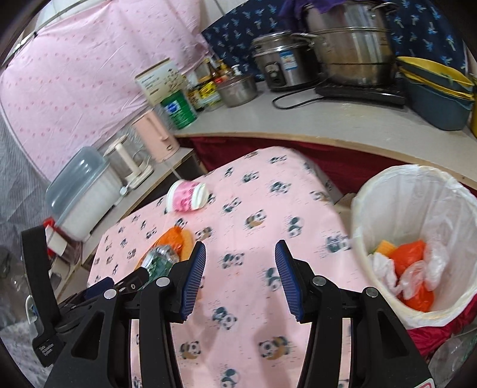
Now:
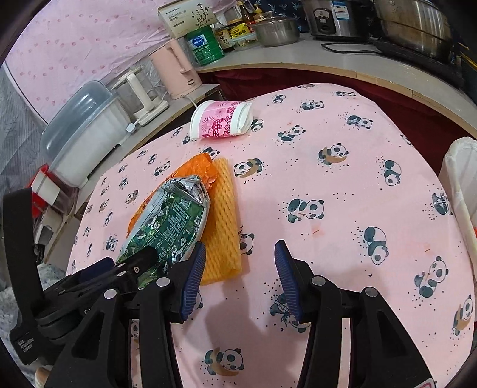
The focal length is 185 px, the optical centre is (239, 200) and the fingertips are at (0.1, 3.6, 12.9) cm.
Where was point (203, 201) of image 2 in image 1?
[172, 260]
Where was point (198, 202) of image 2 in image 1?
[170, 261]
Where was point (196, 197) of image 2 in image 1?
[168, 258]
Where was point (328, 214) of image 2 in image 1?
[245, 263]
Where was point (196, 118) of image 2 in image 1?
[170, 196]
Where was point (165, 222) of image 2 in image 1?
[154, 272]
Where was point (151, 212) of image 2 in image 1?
[146, 266]
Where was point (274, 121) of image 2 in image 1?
[223, 194]
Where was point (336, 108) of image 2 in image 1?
[266, 177]
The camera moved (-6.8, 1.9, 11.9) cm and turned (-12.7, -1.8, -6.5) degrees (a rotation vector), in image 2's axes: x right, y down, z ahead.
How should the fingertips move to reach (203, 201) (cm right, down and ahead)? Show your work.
In image 1: (172, 260)
Lens distortion: too large to triangulate
Estimated depth ≈ 15.0 cm
Right of the camera = (x - centre x) × depth / focal length = (203 - 239) × 15.0 / 185 = -2.9 cm
Down from the camera = (y - centre y) × depth / focal length = (201 - 200) × 15.0 / 185 = 0.1 cm
From the fingertips = (right, down, depth) - fingertips = (-2.9, 0.1, 15.0) - (0.1, 3.6, 12.9) = (-3.0, -3.5, 2.1) cm
Would closing now pinch that exact spot? no
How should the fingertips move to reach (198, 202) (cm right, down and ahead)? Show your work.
In image 1: (170, 261)
Lens distortion: too large to triangulate
Estimated depth ≈ 15.0 cm
Right of the camera = (x - centre x) × depth / focal length = (198 - 239) × 15.0 / 185 = -3.3 cm
Down from the camera = (y - centre y) × depth / focal length = (202 - 200) × 15.0 / 185 = 0.2 cm
From the fingertips = (right, down, depth) - fingertips = (-3.3, 0.2, 15.0) - (0.1, 3.6, 12.9) = (-3.4, -3.4, 2.1) cm
Would closing now pinch that exact spot? no
